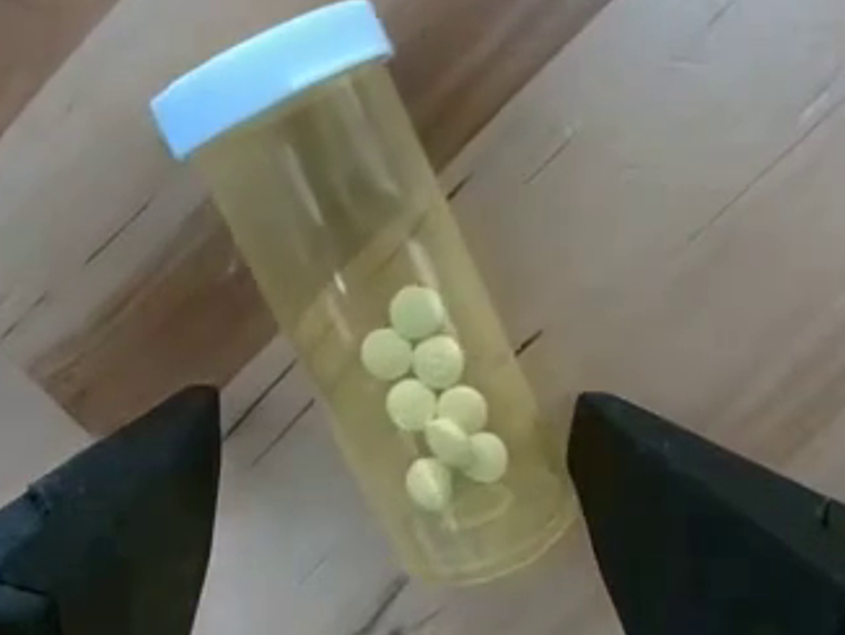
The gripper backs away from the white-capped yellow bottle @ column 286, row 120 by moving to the right.
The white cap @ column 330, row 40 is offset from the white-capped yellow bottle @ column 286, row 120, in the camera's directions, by 0.5 cm to the right, 0.8 cm up and 0.3 cm back.
